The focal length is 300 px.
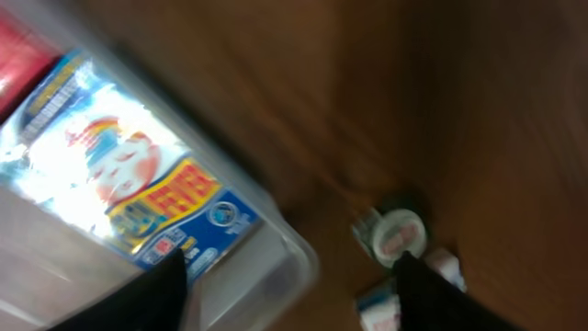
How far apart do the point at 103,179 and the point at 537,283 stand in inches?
21.11

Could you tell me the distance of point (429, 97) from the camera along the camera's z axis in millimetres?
289

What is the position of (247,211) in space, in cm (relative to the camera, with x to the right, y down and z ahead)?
(-3.6, 3.9, 24.4)

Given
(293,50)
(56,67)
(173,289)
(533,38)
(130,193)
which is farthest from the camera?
(533,38)

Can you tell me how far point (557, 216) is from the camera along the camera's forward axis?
37.8 cm

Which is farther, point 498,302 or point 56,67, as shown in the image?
point 498,302

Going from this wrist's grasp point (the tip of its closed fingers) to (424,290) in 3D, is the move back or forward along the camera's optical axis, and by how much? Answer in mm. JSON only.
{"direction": "back", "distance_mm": 22}

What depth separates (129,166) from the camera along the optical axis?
0.699 feet

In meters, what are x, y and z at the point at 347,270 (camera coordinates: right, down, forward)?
(0.062, 0.117, 0.326)

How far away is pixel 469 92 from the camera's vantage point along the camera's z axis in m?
0.30

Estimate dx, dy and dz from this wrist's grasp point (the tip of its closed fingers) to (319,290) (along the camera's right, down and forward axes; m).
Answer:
(0.031, 0.103, 0.230)

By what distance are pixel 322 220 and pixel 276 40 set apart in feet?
0.57

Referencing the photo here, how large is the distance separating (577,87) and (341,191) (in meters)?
0.29

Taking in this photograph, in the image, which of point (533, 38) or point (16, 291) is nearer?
point (16, 291)

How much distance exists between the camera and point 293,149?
0.27 metres

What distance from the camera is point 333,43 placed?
254 mm

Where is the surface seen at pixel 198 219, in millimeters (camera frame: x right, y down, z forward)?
(-73, 44, 236)

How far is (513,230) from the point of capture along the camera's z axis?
14.45 inches

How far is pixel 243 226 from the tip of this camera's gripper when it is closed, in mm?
158

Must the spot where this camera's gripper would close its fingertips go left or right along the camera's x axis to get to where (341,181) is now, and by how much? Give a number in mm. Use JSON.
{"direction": "right", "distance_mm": 49}

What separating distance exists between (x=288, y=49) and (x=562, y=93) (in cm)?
31.1

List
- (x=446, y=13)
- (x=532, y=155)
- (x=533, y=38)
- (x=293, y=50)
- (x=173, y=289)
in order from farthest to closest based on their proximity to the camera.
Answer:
(x=532, y=155) > (x=533, y=38) > (x=446, y=13) > (x=293, y=50) > (x=173, y=289)

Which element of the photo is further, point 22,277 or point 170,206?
point 22,277

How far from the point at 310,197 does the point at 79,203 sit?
188 millimetres

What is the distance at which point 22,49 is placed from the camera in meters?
0.18

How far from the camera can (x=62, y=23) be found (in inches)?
8.17

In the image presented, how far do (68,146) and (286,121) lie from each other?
0.532 feet
